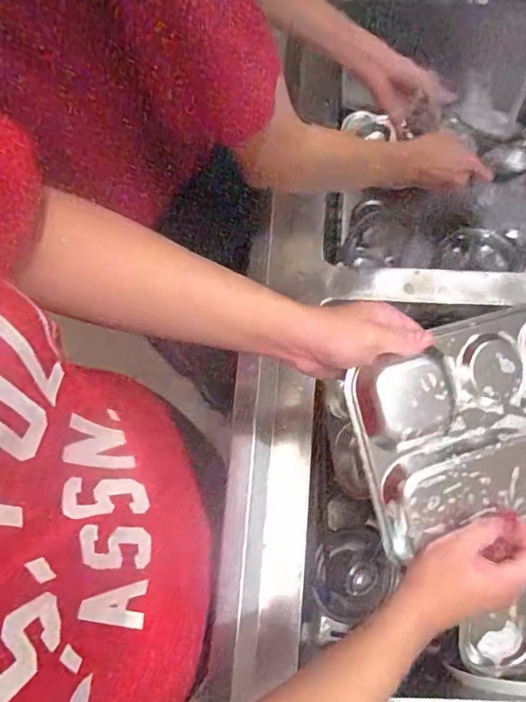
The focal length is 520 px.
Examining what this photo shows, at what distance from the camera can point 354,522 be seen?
2.631ft

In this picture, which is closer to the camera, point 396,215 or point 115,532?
point 115,532

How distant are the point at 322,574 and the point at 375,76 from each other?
732mm

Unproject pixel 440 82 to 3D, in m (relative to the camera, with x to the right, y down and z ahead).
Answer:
(0.252, -0.368, 0.735)

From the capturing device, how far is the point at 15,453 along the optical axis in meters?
0.283

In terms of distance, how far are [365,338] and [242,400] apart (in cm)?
30.5

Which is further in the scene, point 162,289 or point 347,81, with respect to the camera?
point 347,81

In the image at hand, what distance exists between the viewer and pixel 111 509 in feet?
1.108

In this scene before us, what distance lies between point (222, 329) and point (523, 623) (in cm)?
53.2

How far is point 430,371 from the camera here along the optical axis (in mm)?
457

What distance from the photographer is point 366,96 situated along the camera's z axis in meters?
0.807

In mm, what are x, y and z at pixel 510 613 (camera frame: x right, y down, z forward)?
(320, 342, 603)

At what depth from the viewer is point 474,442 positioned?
0.473m

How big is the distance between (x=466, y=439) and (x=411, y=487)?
7.7 centimetres

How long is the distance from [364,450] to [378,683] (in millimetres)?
191

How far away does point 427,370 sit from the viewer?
1.501 ft

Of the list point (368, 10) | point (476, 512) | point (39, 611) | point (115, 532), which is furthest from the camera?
point (368, 10)

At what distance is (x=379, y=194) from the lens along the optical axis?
1037mm

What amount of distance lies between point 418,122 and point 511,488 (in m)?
0.588

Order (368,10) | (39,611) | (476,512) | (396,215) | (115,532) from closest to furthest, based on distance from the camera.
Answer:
(39,611) → (115,532) → (476,512) → (368,10) → (396,215)

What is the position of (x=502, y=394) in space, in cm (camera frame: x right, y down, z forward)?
(23.5, 4.3, 47.7)

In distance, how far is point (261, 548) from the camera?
25.90 inches
